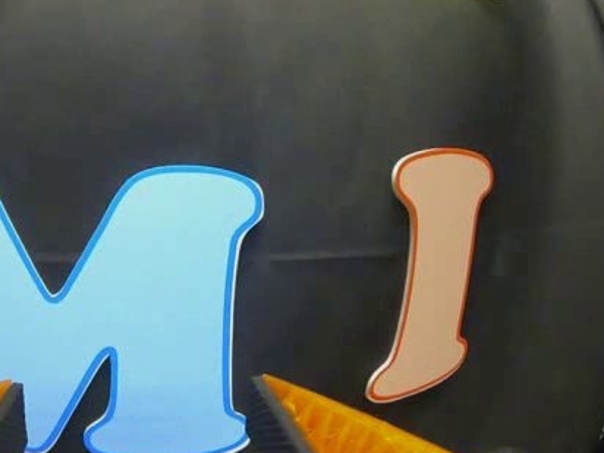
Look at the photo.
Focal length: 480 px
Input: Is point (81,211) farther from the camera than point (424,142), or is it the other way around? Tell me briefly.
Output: Point (424,142) is more distant.
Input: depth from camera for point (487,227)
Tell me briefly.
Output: Somewhere near 48.1 centimeters.
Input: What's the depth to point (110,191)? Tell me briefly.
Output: Around 32.4 centimeters.
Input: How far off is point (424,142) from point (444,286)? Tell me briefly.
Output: roughly 15.7 centimeters
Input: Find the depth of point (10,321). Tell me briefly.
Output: About 28.3 centimeters from the camera.
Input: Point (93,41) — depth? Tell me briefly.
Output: 33.2 centimeters from the camera.
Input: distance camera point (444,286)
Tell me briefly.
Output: Around 45.5 centimeters.
